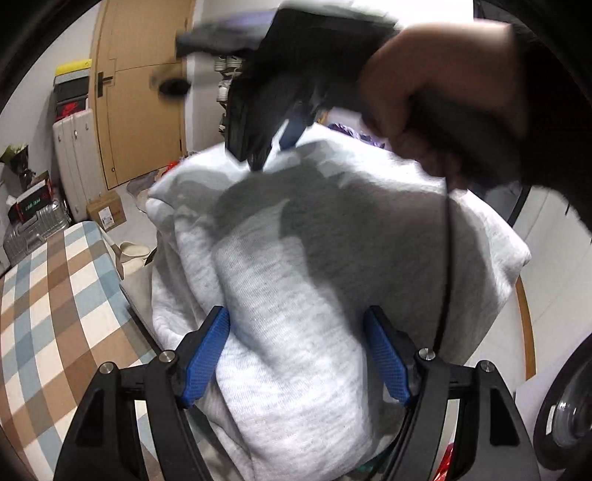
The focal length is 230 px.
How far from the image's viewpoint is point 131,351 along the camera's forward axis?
21.2 centimetres

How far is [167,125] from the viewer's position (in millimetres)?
1707

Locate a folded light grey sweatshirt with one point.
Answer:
(333, 259)

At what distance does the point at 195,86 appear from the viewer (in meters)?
1.65

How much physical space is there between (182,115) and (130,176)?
769 millimetres

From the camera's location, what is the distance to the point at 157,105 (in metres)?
1.50

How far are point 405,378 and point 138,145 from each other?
2252 millimetres

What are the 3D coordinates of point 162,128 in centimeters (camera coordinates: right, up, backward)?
(-123.7, 106.8, -167.9)

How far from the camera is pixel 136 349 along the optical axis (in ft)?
0.71

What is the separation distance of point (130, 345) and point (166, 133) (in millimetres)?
2170

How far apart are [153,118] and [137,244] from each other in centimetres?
134.6

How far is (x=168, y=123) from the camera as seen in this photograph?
170.8cm

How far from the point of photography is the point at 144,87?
1289mm

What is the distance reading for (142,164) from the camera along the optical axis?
5.477 feet

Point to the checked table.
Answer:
(44, 303)

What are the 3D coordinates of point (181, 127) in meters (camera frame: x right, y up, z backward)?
(-1.126, 1.132, -1.849)
